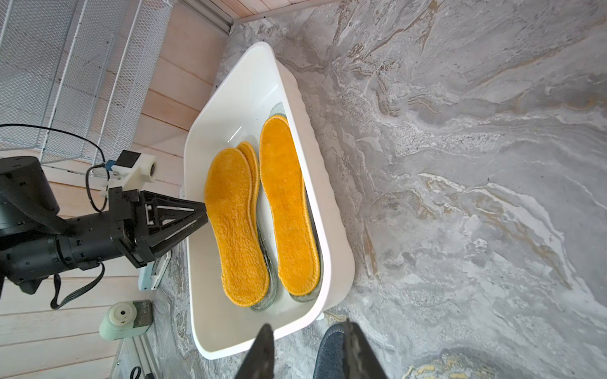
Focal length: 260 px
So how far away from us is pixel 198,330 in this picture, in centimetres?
34 cm

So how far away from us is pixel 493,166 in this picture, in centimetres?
21 cm

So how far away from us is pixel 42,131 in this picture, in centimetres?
48 cm

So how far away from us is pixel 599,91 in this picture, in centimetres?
18 cm

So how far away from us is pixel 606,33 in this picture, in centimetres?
18 cm

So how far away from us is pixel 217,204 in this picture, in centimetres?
40 cm

